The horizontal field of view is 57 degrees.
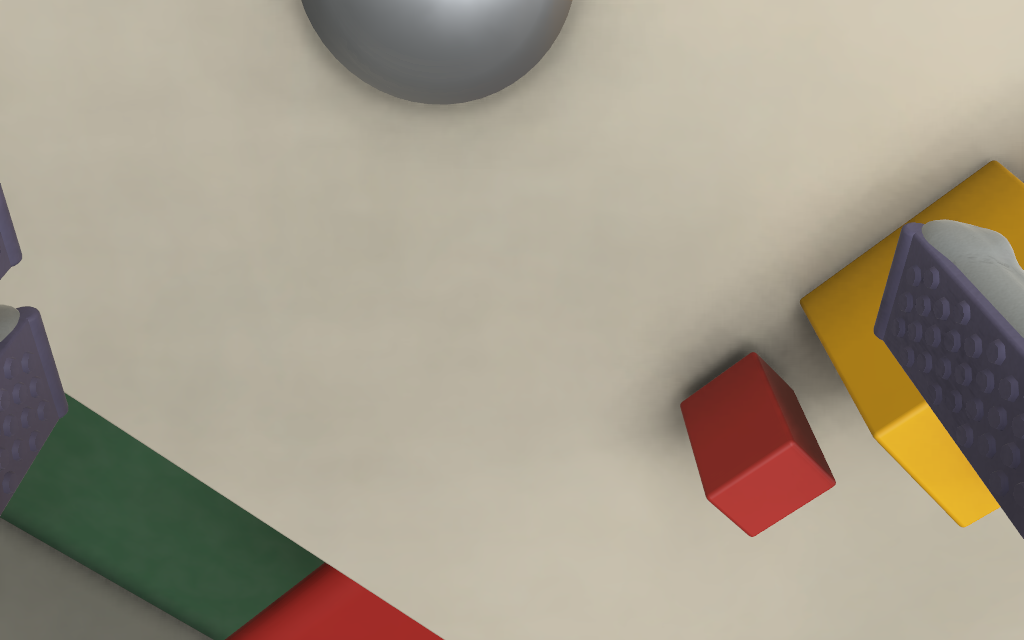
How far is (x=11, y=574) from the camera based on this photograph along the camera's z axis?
139.7 centimetres

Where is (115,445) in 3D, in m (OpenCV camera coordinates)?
(-0.583, 0.185, 1.373)

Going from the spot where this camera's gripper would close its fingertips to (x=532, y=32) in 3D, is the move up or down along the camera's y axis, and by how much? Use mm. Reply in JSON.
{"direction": "up", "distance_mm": 87}

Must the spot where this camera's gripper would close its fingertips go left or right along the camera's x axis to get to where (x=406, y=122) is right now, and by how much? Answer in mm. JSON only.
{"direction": "left", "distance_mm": 32}

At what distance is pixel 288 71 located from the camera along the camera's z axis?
33.1 centimetres

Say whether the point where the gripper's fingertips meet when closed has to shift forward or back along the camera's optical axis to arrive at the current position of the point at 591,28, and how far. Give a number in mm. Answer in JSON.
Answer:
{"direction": "forward", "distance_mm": 193}

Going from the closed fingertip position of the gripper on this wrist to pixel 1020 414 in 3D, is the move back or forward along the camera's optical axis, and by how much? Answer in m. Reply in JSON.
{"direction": "back", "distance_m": 0.028}

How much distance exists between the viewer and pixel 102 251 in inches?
14.45

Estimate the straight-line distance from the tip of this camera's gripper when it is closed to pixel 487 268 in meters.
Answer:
0.243

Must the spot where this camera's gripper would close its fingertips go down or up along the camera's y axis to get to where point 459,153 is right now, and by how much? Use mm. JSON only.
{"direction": "up", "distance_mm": 56}

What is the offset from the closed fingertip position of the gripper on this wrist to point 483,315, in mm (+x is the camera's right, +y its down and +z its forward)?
(-6, 4, 254)

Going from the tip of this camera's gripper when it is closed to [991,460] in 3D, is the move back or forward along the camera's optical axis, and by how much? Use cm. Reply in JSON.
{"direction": "back", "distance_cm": 2.2}

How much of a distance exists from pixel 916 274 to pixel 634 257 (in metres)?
0.249

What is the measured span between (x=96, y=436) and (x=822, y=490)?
125.1cm

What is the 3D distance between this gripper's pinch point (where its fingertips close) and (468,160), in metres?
0.225

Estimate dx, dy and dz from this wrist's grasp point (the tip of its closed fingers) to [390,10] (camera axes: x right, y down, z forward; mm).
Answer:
(-33, -93, 165)

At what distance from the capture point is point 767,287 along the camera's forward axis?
0.382m

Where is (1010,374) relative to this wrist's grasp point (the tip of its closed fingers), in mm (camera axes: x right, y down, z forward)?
(63, 12, -26)

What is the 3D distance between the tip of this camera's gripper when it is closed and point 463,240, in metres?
0.237

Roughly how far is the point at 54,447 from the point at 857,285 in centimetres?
130.8
